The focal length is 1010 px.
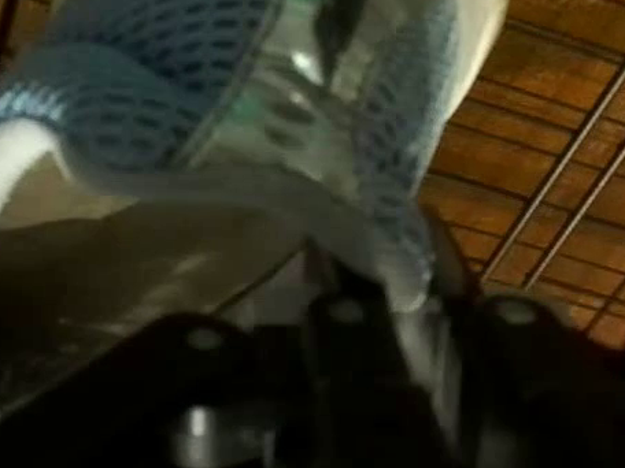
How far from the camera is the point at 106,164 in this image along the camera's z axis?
0.13 meters

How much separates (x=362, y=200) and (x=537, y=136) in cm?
61.8

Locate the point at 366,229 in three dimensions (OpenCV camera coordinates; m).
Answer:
(0.007, -0.001, 0.140)

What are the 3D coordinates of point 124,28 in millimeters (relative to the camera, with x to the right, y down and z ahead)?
(-27, -30, 141)

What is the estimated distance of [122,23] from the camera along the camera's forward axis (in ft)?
0.46

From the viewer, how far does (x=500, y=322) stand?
0.13m

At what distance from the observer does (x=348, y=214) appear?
0.453ft

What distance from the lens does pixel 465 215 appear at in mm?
773

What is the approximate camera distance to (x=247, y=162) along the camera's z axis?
133mm

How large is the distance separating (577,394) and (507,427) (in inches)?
0.42

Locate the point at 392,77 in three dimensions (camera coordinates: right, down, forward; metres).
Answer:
(0.012, -0.024, 0.152)

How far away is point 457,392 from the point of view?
0.14m

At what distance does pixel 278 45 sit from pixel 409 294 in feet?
0.13

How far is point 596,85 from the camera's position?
2.342 ft

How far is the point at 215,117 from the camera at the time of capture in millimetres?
133
